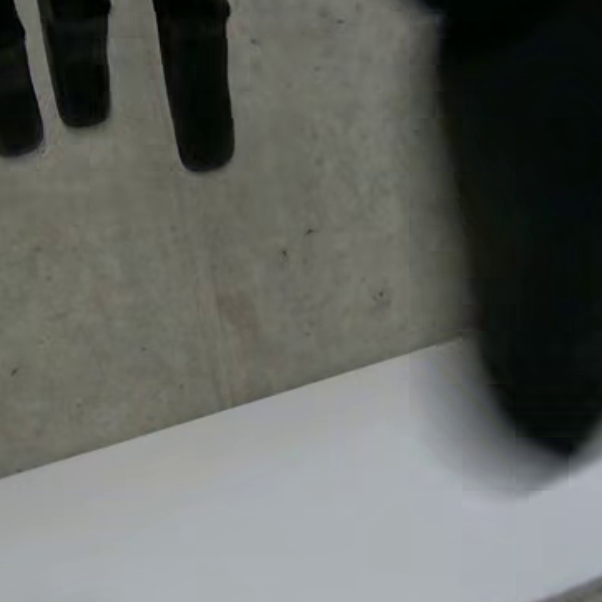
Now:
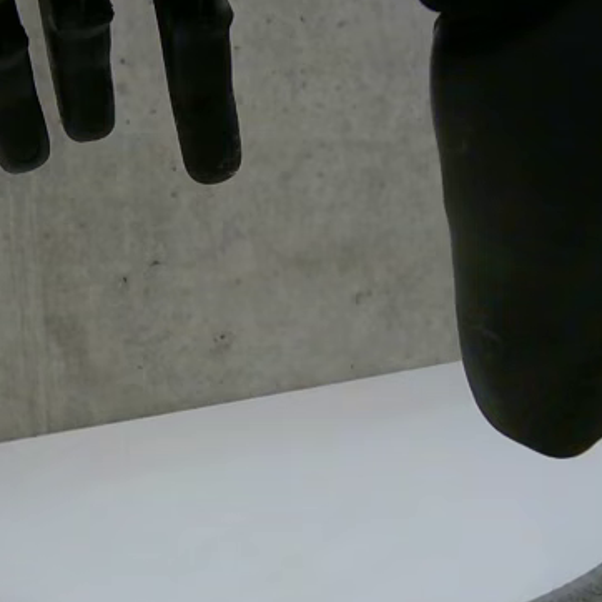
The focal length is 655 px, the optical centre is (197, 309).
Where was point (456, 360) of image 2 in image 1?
out of view
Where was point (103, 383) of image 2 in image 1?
[276, 353]
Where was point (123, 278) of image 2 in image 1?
[282, 251]
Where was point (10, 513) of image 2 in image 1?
[241, 478]
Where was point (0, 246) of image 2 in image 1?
[168, 237]
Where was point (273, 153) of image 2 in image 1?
[407, 106]
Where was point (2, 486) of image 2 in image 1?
[218, 457]
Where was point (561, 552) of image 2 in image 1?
out of view
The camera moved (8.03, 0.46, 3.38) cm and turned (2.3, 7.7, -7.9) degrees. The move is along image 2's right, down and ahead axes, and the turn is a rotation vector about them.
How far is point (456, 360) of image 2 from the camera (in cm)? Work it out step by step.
Same point in image 1: out of view, so can't triangulate
Depth: about 92.4 cm
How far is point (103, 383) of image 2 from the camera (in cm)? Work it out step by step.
Same point in image 1: (276, 353)
Lens distortion: small
With the camera's turn undone = (276, 353) rotated by (-2.3, -7.7, 7.9) degrees = (179, 383)
Parallax in x = 179 - 103 = 76 px
Pixels from centre = 179 - 197 = -18 px
Depth = (focal length * move right - pixels from centre * move ahead) / parallax = (655 * 8.03 - (-18) * 3.38) / 76 = (5259.65 - (-60.84)) / 76 = 5320.49 / 76 = 70.0 cm
